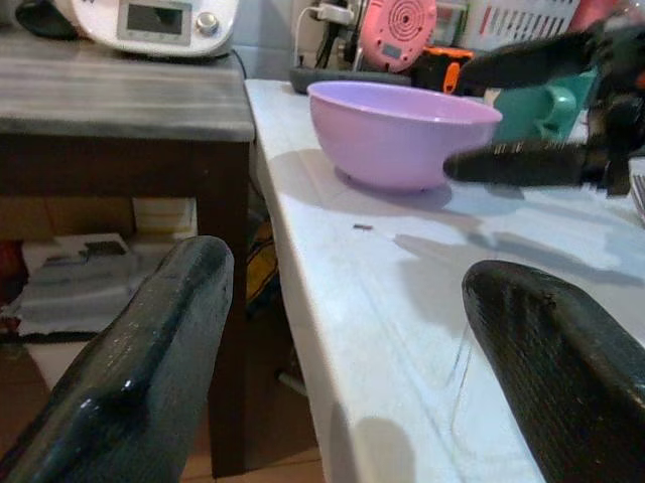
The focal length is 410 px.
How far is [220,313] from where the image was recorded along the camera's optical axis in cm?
9.4

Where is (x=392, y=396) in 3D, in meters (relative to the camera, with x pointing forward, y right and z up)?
(0.150, 0.024, -0.058)

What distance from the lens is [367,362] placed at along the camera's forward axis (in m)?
0.164

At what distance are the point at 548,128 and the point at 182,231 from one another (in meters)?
0.898

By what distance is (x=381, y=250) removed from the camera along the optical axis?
24.5cm

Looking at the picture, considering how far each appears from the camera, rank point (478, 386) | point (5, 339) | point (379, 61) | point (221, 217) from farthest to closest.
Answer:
point (5, 339)
point (379, 61)
point (221, 217)
point (478, 386)

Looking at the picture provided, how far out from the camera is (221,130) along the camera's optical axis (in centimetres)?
43.2

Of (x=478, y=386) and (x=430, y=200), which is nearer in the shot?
(x=478, y=386)

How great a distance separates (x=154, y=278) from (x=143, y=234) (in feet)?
3.377

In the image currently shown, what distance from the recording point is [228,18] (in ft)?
2.436

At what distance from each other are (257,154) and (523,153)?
0.287 m

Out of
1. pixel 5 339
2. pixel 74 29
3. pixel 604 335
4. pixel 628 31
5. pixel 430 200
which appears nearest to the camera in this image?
pixel 604 335

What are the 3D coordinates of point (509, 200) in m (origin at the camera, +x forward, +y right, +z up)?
(0.334, 0.150, 0.033)

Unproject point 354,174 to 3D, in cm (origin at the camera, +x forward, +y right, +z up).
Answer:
(31.0, 2.1, 5.0)

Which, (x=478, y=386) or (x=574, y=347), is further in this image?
(x=478, y=386)

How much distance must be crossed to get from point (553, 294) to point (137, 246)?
103.2 cm

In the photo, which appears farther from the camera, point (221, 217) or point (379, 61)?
point (379, 61)

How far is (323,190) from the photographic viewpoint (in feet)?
1.026

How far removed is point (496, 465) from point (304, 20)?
1.124 metres

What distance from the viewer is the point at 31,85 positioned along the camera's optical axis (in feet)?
1.597

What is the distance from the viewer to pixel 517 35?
0.809 meters

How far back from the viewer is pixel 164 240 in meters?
1.009

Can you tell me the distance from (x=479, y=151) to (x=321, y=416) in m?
0.155
